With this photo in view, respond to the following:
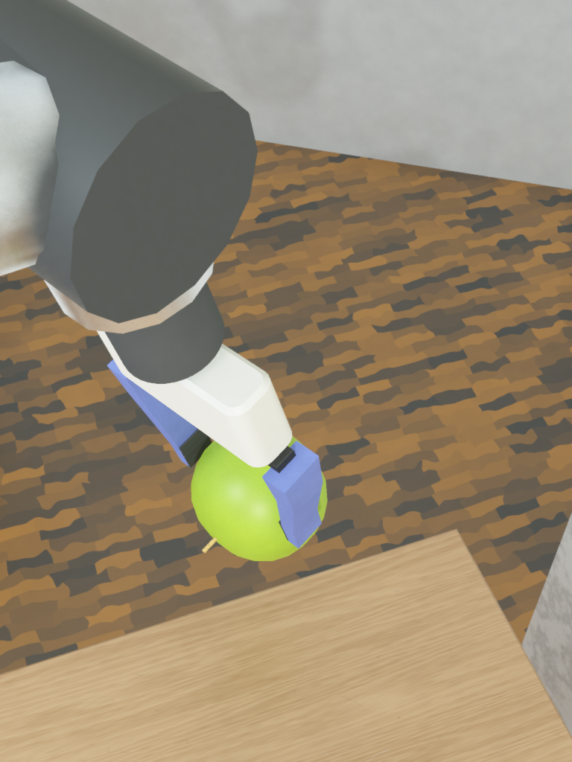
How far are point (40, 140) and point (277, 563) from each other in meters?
1.487

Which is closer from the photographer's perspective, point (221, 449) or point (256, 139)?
point (221, 449)

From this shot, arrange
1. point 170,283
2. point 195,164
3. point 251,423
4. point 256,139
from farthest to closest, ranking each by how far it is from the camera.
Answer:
1. point 256,139
2. point 251,423
3. point 170,283
4. point 195,164

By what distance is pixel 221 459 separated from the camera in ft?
2.115

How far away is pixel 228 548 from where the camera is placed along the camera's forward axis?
660 millimetres

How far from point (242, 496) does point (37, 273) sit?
23.6cm

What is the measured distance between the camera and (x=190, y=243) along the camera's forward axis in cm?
44.9

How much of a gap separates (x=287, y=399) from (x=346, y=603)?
130.5cm

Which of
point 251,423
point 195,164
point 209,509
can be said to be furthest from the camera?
point 209,509

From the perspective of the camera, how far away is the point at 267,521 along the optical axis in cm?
63.4

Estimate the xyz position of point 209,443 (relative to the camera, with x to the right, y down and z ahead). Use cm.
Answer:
(-4.5, 3.7, 68.2)

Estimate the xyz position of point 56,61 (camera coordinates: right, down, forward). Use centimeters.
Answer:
(-8.0, -11.2, 40.7)

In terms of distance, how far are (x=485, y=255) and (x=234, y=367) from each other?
182.7cm

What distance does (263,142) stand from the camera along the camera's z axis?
2.506 metres

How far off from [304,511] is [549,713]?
225mm

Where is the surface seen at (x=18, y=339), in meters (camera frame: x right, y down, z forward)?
(-0.488, -0.076, 2.120)

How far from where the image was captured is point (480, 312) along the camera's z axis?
219.2 centimetres

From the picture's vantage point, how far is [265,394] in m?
0.523

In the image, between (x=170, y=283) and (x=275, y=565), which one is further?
(x=275, y=565)

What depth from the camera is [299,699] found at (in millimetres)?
701

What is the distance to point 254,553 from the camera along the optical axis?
649 millimetres

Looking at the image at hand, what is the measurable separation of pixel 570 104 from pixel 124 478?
1143mm

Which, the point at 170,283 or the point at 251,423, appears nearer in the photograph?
the point at 170,283
